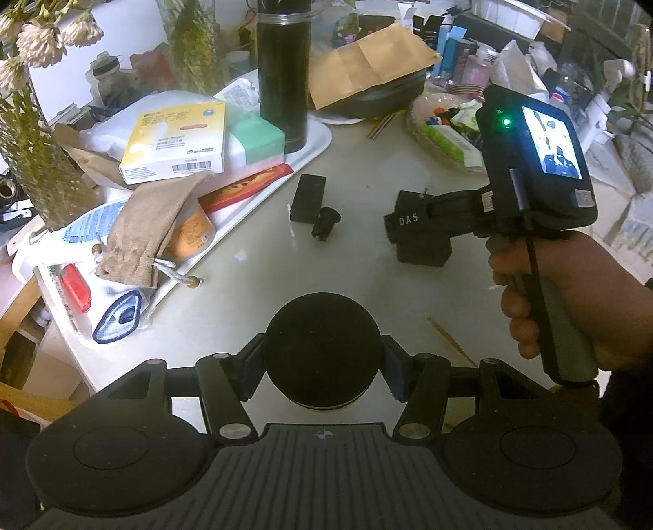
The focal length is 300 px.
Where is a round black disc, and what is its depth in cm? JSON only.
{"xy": [323, 346], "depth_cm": 13.2}
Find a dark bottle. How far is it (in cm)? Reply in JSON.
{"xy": [284, 20], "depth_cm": 24.5}
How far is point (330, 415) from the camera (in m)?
0.233
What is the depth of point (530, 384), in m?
0.072
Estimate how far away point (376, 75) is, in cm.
36.6
